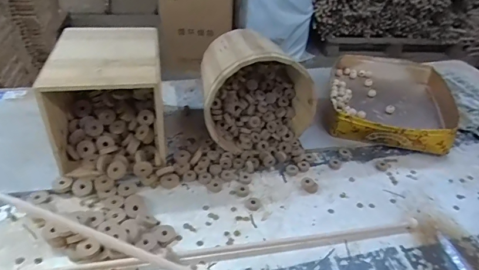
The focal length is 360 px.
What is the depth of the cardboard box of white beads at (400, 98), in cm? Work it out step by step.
Opposite edges: (329, 92), (459, 113)
Actual size ≈ 34.7 cm
Size in pixels = √((459 - 329)² + (113 - 92)²) = 132 px
Distance = focal length × actual size / size in pixels = 360 × 34.7 / 132 = 94.6 cm
